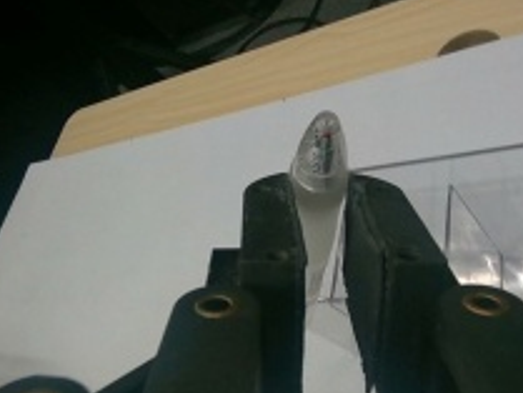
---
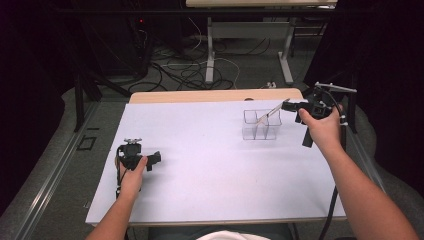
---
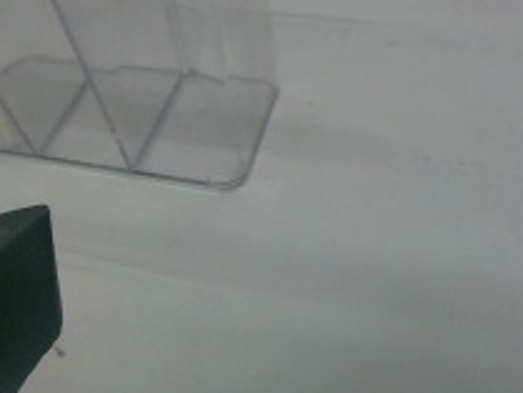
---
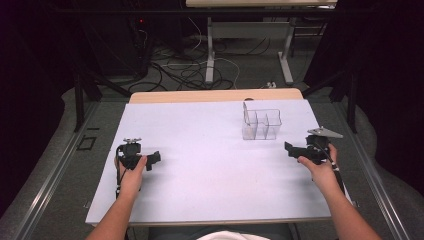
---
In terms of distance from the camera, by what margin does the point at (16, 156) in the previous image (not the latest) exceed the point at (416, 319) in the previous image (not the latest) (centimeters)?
5.9 centimetres

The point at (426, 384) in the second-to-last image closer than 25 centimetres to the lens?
Yes

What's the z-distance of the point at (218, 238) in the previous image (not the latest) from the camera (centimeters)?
18.5 centimetres

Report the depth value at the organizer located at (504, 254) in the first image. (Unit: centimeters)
28.6 centimetres

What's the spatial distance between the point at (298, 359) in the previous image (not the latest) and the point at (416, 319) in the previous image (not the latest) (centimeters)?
3.7 centimetres

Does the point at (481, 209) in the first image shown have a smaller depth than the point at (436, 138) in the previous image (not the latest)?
No

